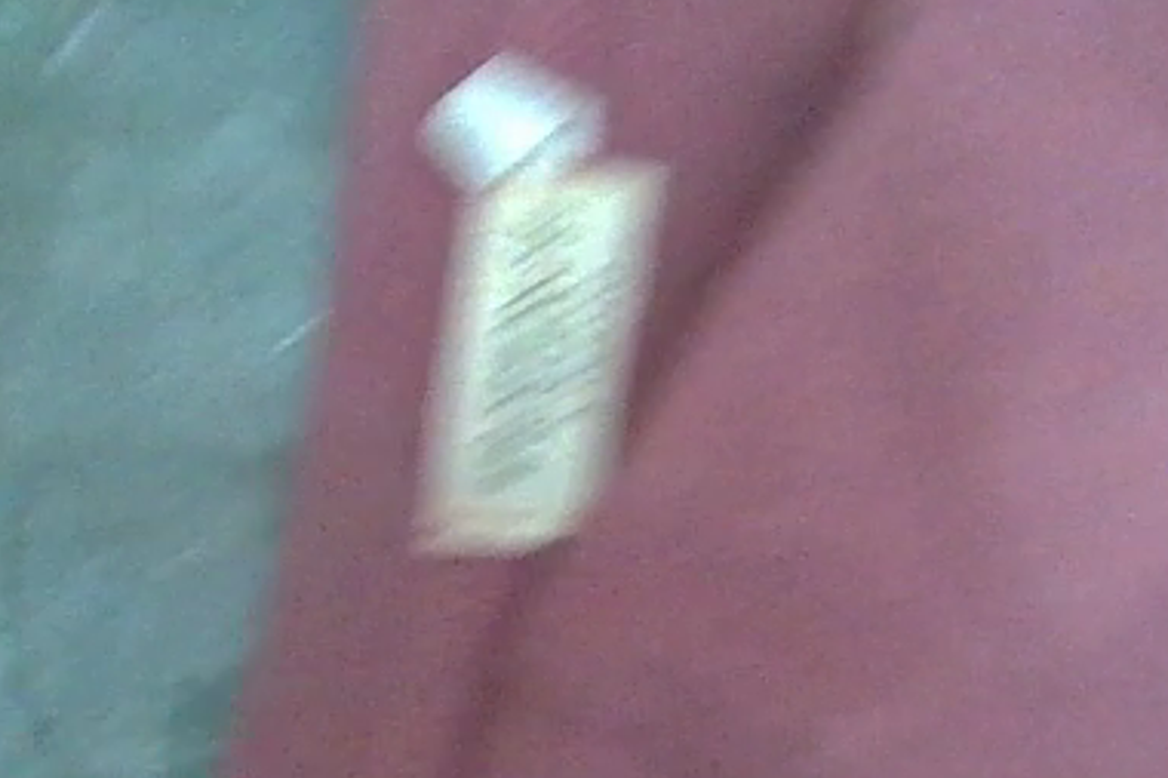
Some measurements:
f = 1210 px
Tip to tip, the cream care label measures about 1.6 inches.
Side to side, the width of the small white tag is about 0.7 inches.
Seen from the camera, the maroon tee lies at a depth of 5.6 inches.
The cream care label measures 0.8 inches across.
